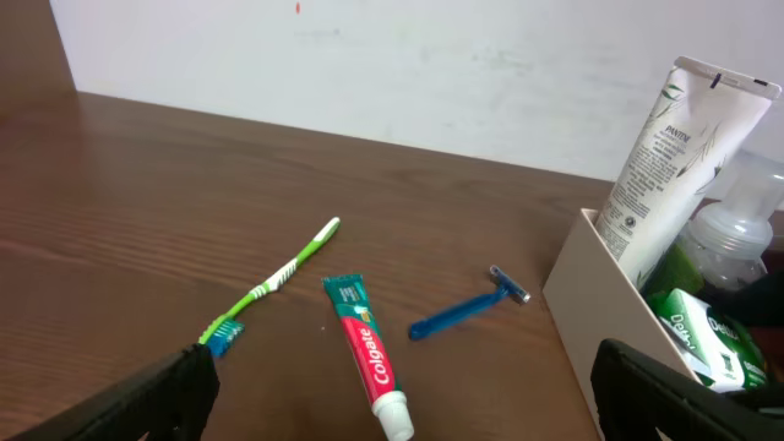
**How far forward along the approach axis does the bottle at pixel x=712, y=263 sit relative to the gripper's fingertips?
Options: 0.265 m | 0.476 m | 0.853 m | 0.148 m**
0.148 m

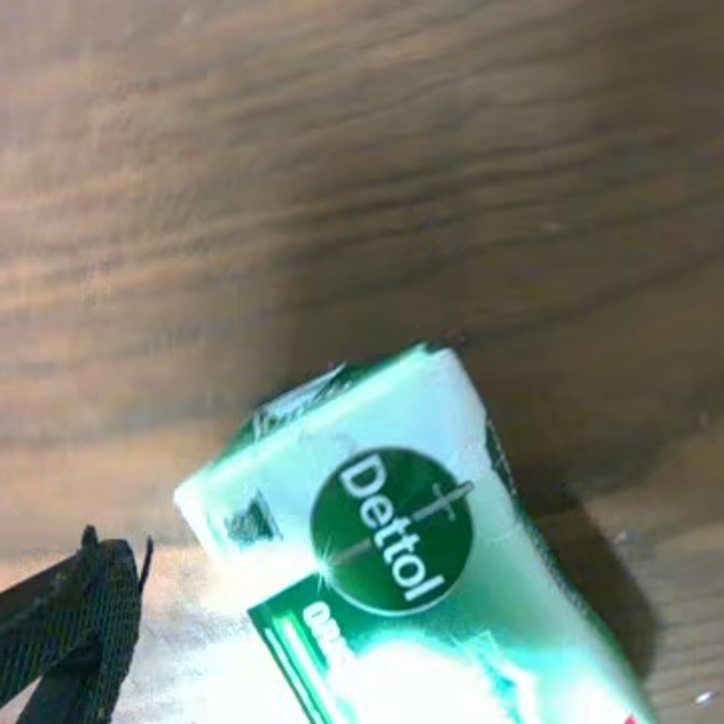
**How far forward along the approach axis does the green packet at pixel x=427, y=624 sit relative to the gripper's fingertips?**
0.009 m

